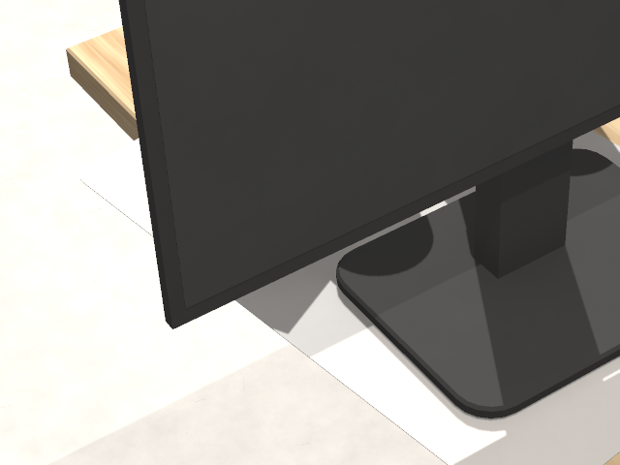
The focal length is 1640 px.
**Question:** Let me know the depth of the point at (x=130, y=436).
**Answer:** Approximately 2.197 m

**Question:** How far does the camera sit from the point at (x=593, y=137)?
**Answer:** Approximately 1.159 m

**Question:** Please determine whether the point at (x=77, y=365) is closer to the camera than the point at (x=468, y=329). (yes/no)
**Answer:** No

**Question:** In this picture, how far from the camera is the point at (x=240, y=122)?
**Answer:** Approximately 0.823 m

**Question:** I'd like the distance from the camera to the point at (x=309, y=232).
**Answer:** Approximately 0.898 m

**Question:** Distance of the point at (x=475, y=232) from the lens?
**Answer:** Approximately 1.040 m

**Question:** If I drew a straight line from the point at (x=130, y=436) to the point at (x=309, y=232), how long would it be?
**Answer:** Approximately 1.350 m

